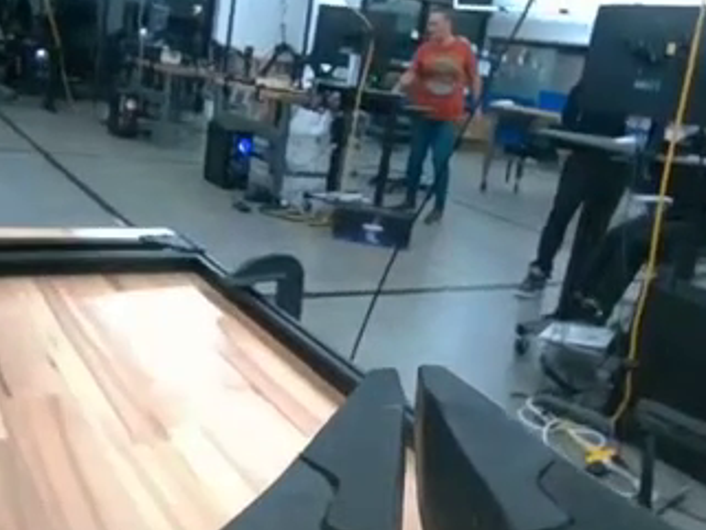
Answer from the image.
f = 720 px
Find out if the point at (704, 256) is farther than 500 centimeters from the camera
No.
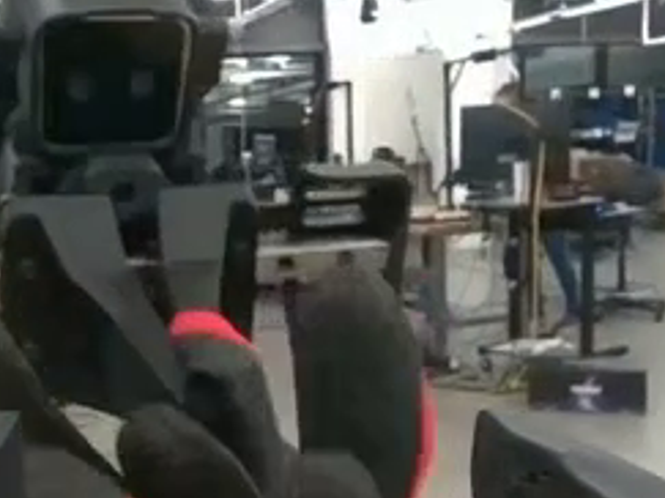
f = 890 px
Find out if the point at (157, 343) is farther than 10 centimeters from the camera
Yes.
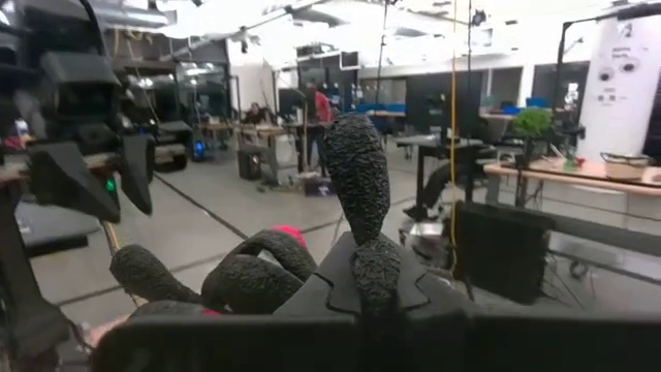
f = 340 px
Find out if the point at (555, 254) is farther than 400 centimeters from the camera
No.
